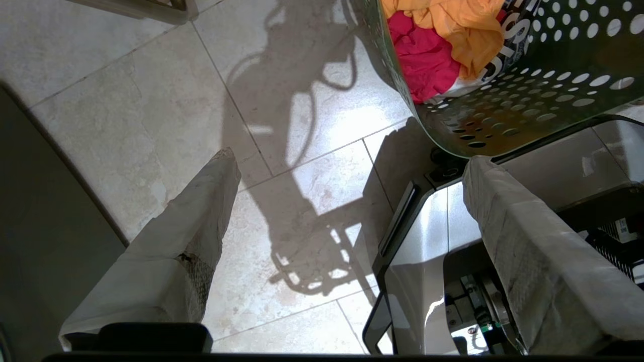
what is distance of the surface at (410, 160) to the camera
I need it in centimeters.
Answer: 67 centimeters
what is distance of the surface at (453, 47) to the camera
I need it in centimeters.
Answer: 50 centimeters
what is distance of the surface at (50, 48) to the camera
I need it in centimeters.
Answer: 67 centimeters
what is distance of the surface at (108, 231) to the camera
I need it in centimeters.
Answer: 74 centimeters
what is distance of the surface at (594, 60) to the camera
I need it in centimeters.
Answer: 38 centimeters
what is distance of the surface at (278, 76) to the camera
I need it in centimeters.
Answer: 64 centimeters
